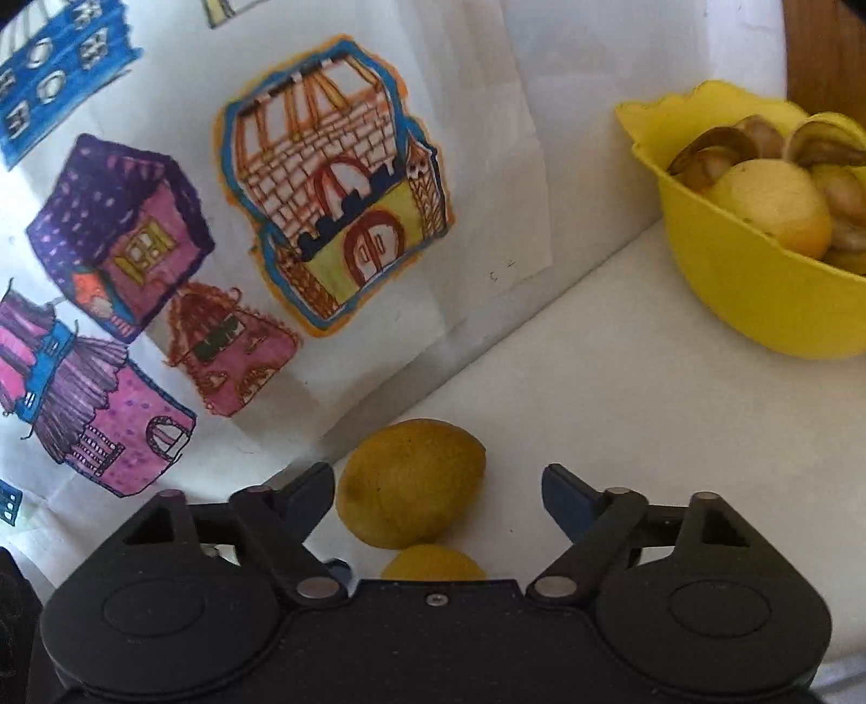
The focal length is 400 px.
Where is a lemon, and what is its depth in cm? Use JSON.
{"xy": [413, 475], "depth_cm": 14.9}
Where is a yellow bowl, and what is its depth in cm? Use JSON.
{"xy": [753, 299], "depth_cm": 14.0}
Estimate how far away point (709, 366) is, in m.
0.18
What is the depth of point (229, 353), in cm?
13.9
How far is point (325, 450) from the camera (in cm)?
19.6
